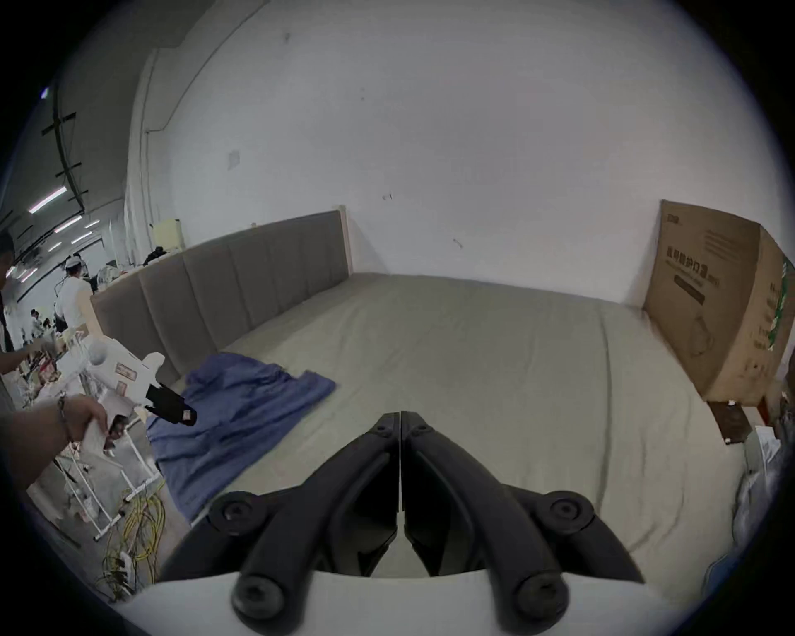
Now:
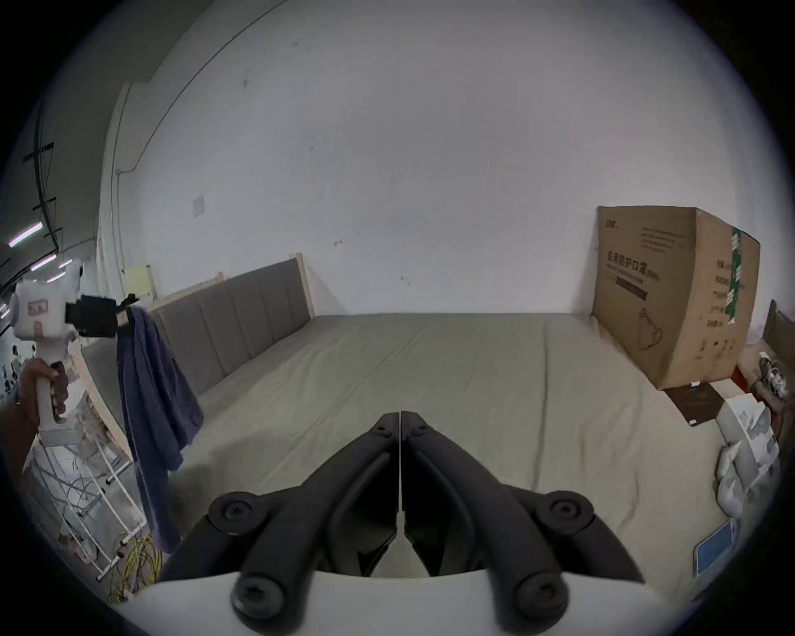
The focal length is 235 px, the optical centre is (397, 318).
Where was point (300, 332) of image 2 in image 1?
[337, 288]
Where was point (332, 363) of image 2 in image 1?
[373, 323]
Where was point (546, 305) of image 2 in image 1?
[600, 292]
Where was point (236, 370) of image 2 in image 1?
[264, 323]
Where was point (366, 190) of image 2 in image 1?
[421, 143]
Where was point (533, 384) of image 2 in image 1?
[594, 373]
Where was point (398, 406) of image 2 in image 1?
[452, 379]
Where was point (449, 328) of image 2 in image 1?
[501, 300]
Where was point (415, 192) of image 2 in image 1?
[477, 151]
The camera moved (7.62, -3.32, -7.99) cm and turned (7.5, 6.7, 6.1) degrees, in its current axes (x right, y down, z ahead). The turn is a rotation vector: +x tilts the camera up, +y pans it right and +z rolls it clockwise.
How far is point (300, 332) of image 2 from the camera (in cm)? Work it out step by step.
Same point in image 1: (337, 288)
Lens distortion: small
Corrected for the turn = (337, 288) rotated by (-7.5, -6.7, -6.1) degrees = (306, 327)
Parallax in x = 306 - 300 = 6 px, too small to triangulate
Depth ≈ 112.2 cm
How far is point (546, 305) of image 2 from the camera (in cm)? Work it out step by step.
Same point in image 1: (600, 292)
Lens distortion: too large to triangulate
Depth ≈ 94.9 cm
